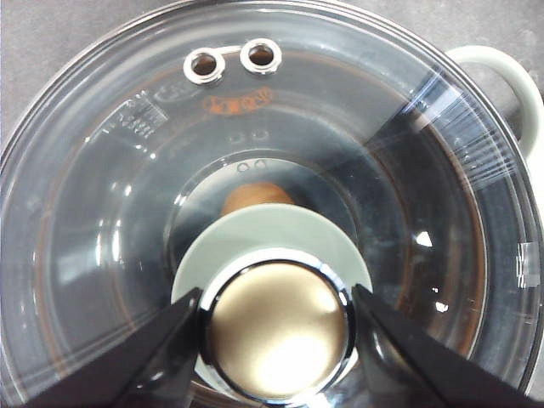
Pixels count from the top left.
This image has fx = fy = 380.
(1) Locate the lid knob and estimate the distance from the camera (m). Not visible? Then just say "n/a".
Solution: column 277, row 327, 0.105 m
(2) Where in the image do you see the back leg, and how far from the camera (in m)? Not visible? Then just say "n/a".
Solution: n/a
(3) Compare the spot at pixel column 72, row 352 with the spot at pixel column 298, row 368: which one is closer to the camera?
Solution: The spot at pixel column 298, row 368
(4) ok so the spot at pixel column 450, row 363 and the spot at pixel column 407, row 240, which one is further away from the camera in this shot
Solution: The spot at pixel column 407, row 240
